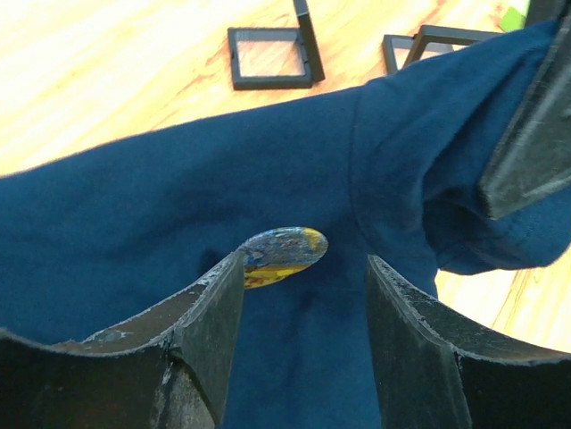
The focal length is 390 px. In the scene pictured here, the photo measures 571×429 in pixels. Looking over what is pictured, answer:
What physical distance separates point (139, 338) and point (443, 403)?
0.056 metres

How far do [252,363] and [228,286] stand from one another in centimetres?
11.8

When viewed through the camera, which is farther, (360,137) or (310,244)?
(310,244)

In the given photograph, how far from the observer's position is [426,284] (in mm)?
185

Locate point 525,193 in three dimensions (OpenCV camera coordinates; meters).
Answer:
(0.077, -0.007, 0.119)

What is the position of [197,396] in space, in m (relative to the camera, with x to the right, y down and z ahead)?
(-0.019, 0.040, 0.086)

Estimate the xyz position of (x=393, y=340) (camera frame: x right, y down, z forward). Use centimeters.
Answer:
(2.8, 3.3, 9.9)

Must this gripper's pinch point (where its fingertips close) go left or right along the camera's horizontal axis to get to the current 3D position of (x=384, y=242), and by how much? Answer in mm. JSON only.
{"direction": "right", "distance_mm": 35}

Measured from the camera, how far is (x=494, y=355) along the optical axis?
0.060m

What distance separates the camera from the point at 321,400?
8.16 inches

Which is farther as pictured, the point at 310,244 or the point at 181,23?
the point at 181,23

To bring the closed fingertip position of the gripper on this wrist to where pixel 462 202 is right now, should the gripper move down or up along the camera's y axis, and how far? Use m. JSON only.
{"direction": "up", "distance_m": 0.023}

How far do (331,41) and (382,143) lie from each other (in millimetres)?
275

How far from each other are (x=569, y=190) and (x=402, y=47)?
28.6cm

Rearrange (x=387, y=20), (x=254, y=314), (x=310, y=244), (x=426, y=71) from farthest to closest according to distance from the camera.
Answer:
(x=387, y=20) → (x=254, y=314) → (x=310, y=244) → (x=426, y=71)

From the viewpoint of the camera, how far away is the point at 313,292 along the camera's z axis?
0.727 ft

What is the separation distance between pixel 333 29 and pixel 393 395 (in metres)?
0.364

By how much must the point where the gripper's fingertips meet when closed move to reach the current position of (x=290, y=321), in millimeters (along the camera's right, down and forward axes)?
(-4, 42, 72)

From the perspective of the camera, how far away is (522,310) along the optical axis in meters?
0.258

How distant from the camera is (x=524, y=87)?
0.114 m

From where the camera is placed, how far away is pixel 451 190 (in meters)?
0.131

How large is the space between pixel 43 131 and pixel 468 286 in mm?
331

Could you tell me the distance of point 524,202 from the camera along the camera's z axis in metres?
0.120

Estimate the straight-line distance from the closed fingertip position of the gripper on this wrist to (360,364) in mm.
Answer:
96

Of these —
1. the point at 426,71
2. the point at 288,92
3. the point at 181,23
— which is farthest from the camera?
the point at 181,23

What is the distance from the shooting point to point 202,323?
3.47 inches

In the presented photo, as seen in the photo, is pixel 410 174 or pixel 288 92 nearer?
pixel 410 174
